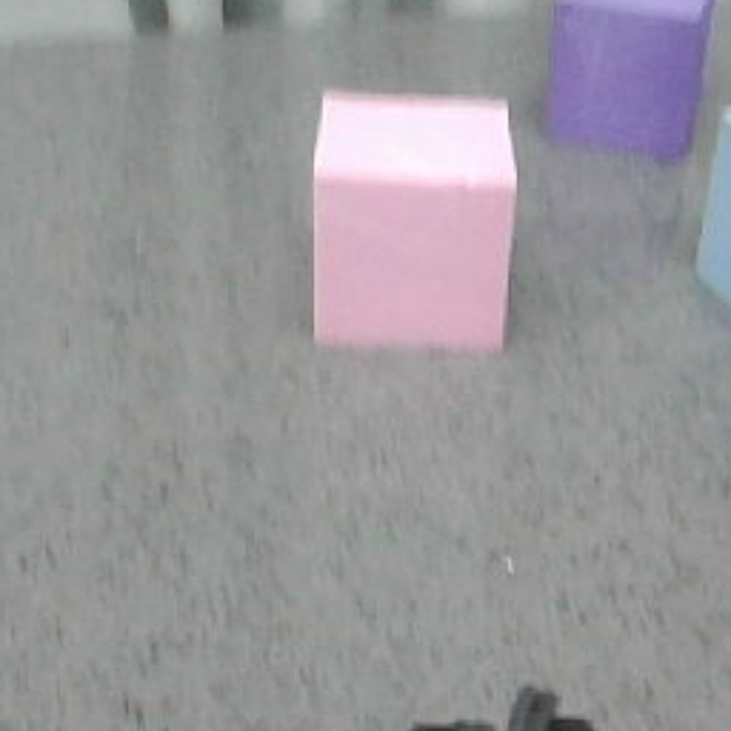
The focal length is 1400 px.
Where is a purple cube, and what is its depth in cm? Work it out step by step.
Pixel: (629, 32)
Opposite edges: (553, 45), (703, 66)
Size in the image = √((703 - 553)² + (66 - 45)²) = 151 px
Real size ≈ 6.2 cm
Depth = focal length · real size / size in the image = 1400 · 6.2 / 151 = 57.5 cm
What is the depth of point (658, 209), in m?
0.551
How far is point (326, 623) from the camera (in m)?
0.353
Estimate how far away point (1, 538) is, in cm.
37.2
